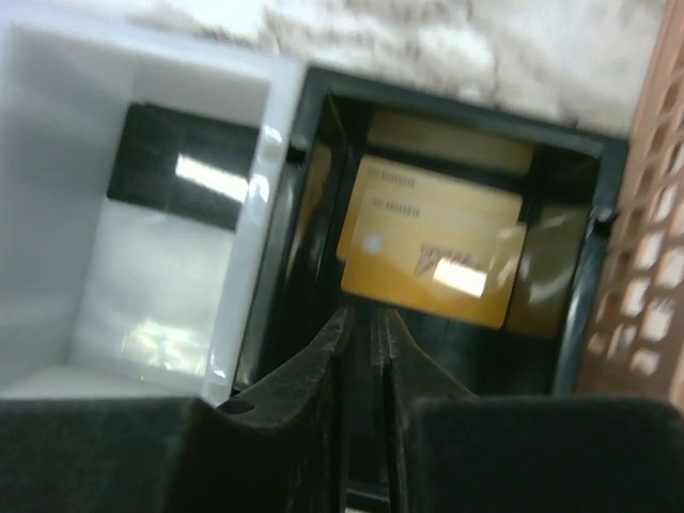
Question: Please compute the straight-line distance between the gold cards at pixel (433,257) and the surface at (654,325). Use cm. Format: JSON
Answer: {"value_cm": 10.4}

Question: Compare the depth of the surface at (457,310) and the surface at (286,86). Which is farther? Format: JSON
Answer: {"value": "surface at (457,310)"}

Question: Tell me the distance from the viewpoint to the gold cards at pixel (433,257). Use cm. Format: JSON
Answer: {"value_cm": 23.4}

